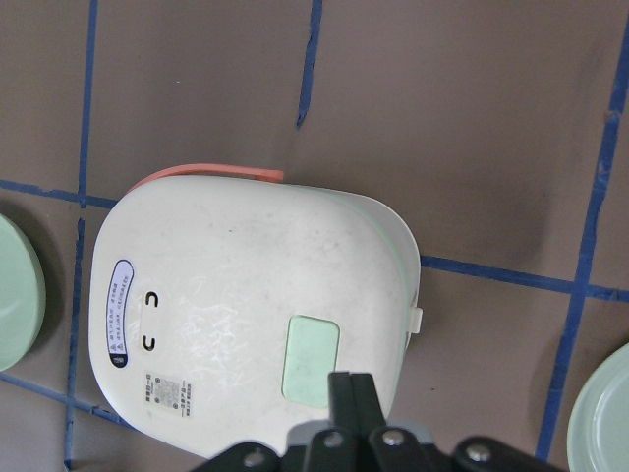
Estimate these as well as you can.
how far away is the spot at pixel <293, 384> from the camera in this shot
Roughly 9.1 inches
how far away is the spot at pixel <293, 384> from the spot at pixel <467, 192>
Roughly 8.8 inches
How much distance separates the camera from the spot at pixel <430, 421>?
Roughly 15.7 inches
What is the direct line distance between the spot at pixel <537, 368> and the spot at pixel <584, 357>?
Roughly 1.4 inches
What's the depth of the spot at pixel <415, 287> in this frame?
Roughly 12.8 inches
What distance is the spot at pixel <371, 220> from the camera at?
Roughly 9.5 inches
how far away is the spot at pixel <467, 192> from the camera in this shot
Roughly 14.6 inches
